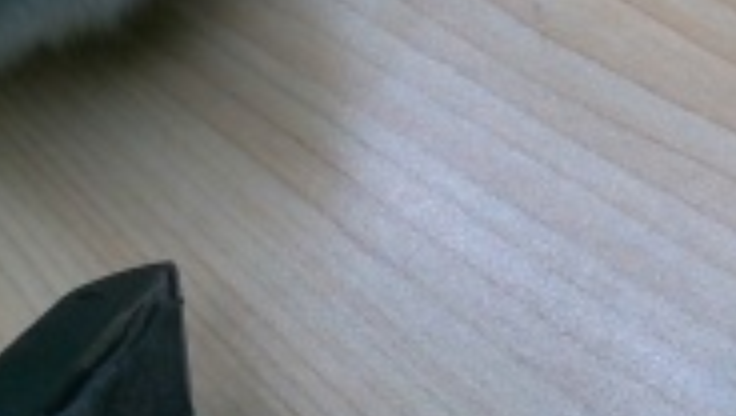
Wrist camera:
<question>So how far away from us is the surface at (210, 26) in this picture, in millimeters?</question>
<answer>139 mm, roughly.</answer>
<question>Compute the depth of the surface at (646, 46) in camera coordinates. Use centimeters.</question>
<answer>Roughly 13.1 cm from the viewpoint.</answer>
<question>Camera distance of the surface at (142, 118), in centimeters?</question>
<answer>That's 13.1 cm.</answer>
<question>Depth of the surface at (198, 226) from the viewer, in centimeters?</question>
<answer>The depth is 12.0 cm.</answer>
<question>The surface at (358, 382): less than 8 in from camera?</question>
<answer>yes</answer>
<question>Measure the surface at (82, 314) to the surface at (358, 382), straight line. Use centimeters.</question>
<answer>Approximately 3.9 cm.</answer>
